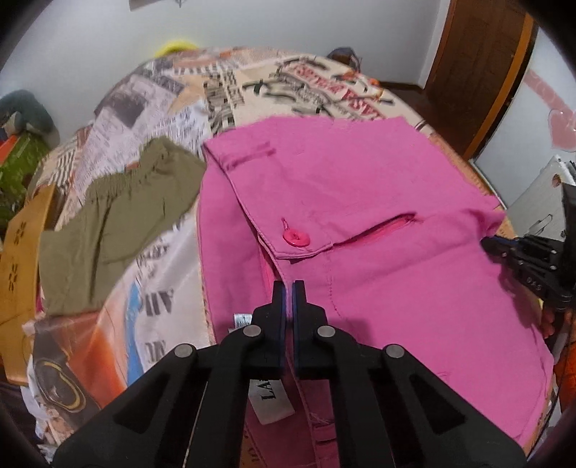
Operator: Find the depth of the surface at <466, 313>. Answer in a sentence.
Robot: Measured from the camera, the surface at <466, 313> is 5.1 in away.
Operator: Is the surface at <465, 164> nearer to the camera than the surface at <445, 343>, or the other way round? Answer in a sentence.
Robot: Of the surface at <445, 343> and the surface at <465, 164>, the shallower in depth is the surface at <445, 343>.
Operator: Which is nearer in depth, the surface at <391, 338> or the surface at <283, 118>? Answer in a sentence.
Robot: Measured from the camera, the closer of the surface at <391, 338> and the surface at <283, 118> is the surface at <391, 338>.
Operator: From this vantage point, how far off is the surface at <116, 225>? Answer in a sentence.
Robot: The camera is separated from the surface at <116, 225> by 9.3 in.
